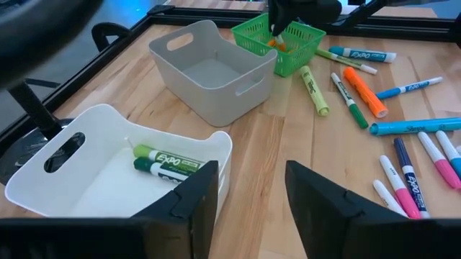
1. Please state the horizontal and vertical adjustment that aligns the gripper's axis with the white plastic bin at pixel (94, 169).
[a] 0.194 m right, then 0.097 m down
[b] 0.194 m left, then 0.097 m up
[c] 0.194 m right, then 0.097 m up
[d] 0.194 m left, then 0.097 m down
[d] 0.194 m left, then 0.097 m down
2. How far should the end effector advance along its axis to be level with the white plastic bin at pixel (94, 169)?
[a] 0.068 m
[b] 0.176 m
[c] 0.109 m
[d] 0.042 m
[b] 0.176 m
